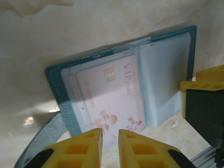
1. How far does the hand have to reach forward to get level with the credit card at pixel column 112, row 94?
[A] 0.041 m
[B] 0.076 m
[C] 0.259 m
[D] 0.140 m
A
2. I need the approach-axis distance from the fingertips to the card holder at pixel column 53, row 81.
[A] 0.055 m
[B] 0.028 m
B
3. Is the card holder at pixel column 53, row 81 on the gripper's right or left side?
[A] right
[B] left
B
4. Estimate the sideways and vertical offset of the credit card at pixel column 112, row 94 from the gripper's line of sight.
0.001 m to the right; 0.008 m up
